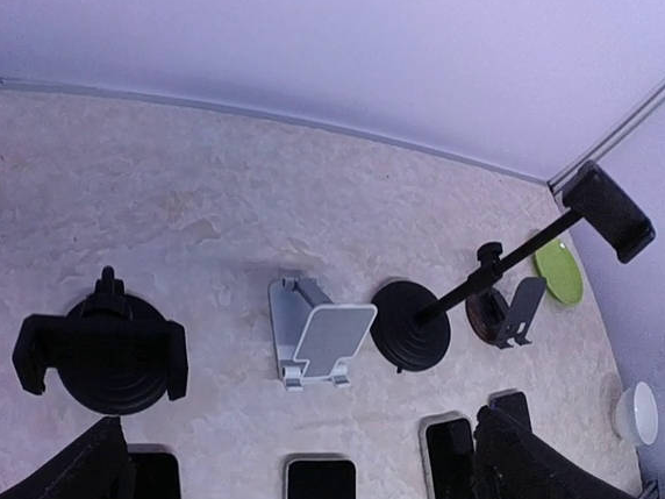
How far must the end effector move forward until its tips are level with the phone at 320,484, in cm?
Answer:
13.7 cm.
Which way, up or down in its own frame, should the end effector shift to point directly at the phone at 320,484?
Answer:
Down.
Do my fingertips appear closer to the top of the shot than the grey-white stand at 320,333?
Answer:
No.
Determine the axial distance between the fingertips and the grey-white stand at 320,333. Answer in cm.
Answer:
21.2 cm.
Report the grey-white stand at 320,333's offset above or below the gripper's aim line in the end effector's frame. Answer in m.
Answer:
Down: 0.138 m.
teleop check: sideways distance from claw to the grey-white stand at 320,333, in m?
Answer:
Right: 0.020 m.
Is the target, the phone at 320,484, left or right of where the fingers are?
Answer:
Right.
